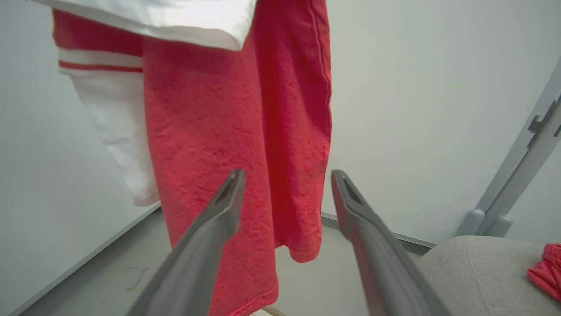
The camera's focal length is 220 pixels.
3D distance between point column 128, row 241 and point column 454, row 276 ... 0.84 m
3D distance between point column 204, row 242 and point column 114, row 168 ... 0.63 m
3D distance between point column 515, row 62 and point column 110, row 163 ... 0.95 m
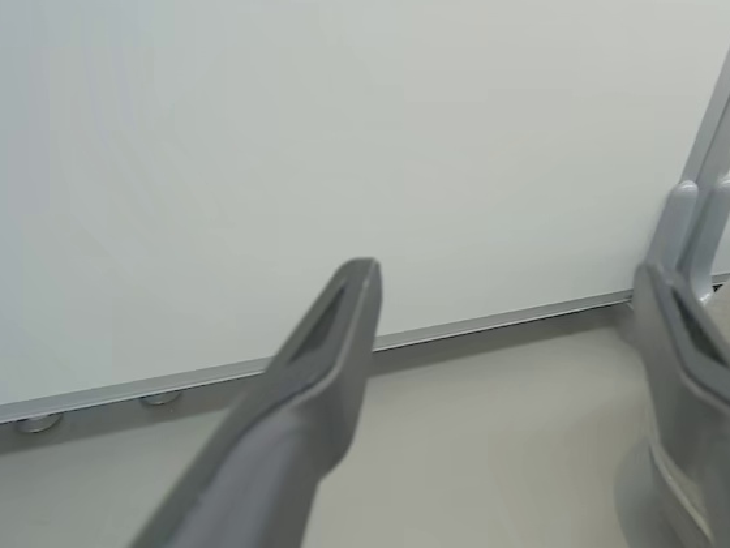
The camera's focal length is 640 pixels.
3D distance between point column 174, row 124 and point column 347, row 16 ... 0.14 m
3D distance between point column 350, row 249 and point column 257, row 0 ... 0.23 m
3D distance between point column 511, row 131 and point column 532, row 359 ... 0.31 m
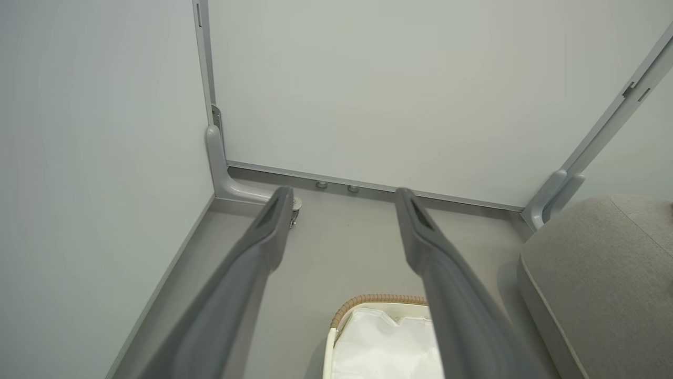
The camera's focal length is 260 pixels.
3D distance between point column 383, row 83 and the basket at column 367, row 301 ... 0.45 m
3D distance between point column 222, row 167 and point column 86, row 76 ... 0.35 m
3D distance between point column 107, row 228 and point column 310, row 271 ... 0.39 m
